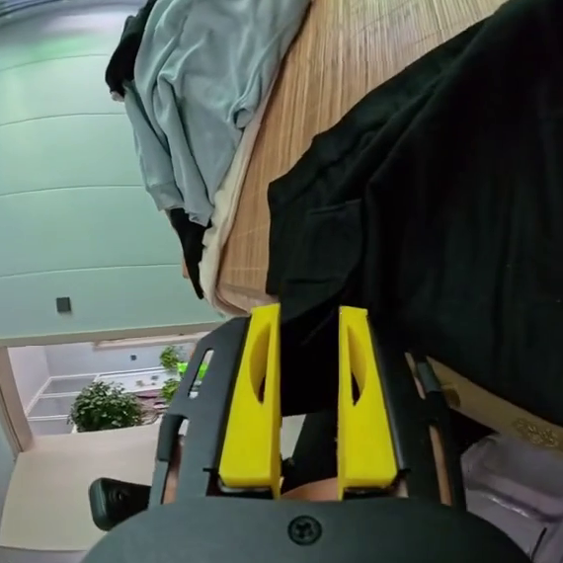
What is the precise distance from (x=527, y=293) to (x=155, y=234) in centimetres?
259.2

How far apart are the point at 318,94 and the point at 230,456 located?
1.510 feet

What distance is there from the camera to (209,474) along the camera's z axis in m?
0.055

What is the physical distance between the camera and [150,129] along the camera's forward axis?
0.767 meters

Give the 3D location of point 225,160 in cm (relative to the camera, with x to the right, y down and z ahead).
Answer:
(-15.3, -32.7, 71.2)

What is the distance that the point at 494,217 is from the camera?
0.139 meters

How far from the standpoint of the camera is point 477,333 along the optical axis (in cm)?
14.2

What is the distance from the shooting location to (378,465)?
0.179 ft

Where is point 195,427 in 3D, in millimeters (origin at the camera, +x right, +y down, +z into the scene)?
(-25, 39, 67)

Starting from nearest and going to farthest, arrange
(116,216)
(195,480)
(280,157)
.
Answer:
(195,480) → (280,157) → (116,216)

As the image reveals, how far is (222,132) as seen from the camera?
2.160ft

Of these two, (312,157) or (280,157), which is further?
(280,157)

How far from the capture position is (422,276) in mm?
191

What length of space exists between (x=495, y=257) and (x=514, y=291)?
2.5 cm

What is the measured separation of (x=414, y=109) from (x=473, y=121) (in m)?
0.055

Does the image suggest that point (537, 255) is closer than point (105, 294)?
Yes

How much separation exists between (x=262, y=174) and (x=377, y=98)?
0.351m

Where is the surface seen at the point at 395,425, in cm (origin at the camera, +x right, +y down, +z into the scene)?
(3.0, 3.8, 6.3)

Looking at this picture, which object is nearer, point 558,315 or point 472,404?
point 558,315

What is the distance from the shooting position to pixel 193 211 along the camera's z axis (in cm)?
84.8

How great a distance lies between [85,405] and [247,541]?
4.060m

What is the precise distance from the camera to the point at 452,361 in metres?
0.160

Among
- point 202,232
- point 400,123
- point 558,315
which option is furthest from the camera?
point 202,232
